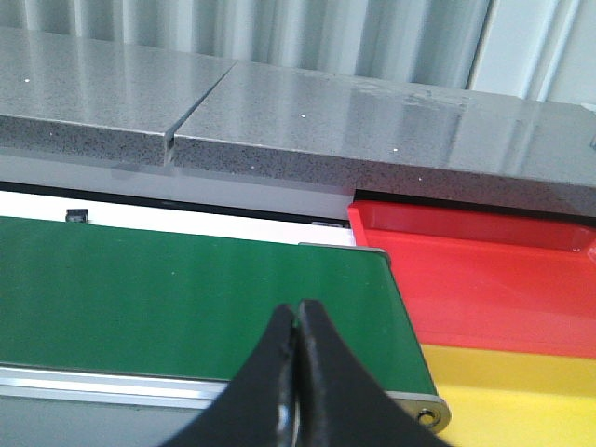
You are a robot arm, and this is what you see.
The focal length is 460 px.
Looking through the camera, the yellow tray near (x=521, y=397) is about 347 mm away.
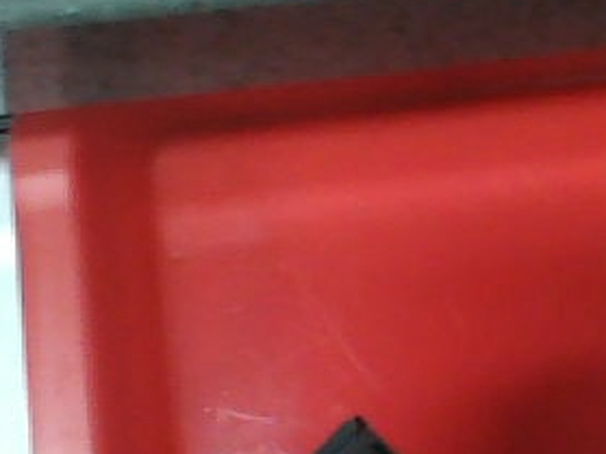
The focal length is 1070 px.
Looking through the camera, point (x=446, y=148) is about 257 mm away.
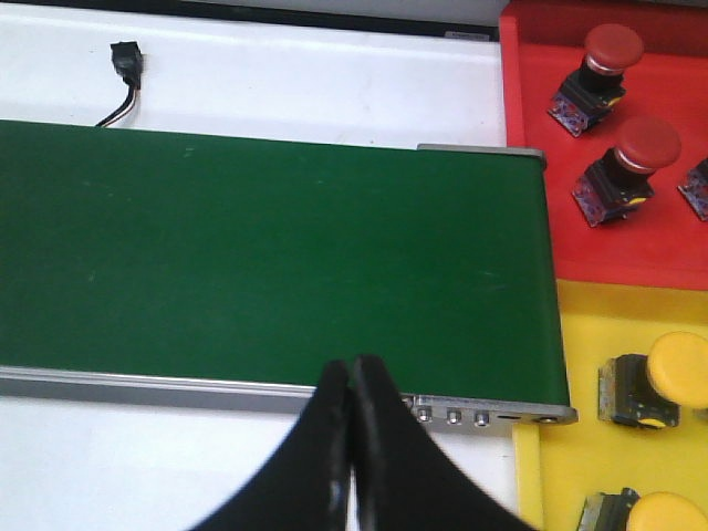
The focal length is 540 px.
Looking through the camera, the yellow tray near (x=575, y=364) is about 343 mm away.
